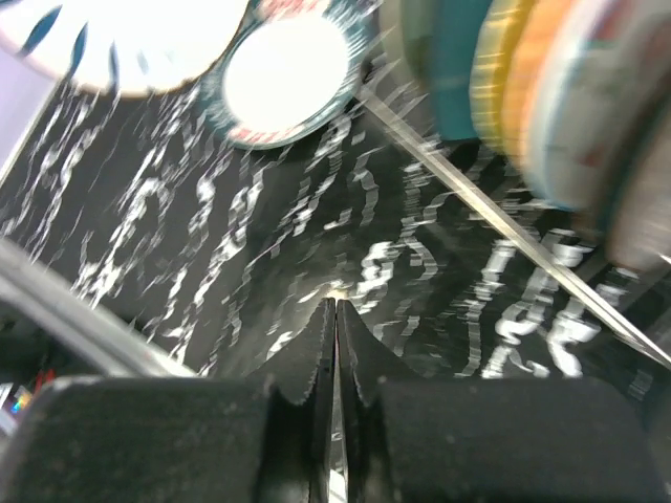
camera distance difference the point at (71, 30) vs the point at (547, 123) - 3.5 inches.
the point at (528, 125) or the point at (184, 221) farther away - The point at (184, 221).
the point at (94, 184) camera distance - 20.3 inches.
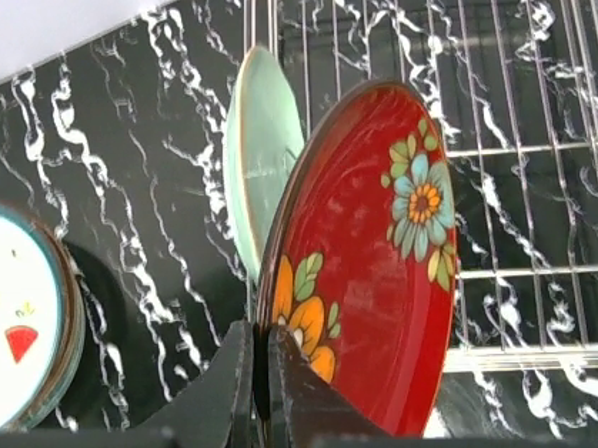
the mint-green plate at (261, 150) or the point at (93, 313) farther away - The point at (93, 313).
the point at (541, 276) camera distance - 19.0 inches.
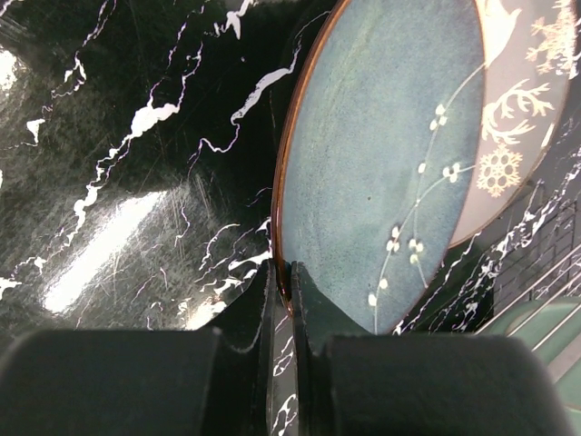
the blue-green plate at (381, 155) or the point at (286, 106) farther away - The point at (286, 106).
the point at (543, 276) camera distance - 20.1 inches.
